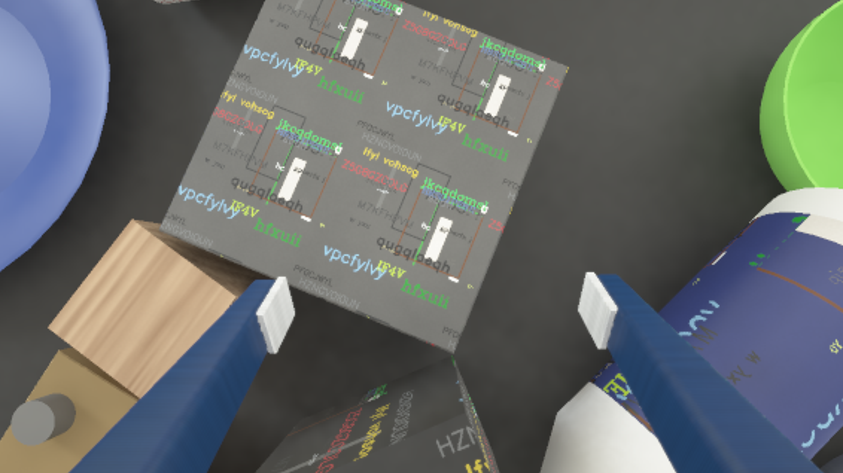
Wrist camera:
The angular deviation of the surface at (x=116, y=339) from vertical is 90°.
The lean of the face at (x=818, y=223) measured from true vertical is 33°.
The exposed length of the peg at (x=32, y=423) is 0.4 inches.
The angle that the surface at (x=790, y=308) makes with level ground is 37°.
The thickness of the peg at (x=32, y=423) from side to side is 0.7 inches.
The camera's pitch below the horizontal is 85°.
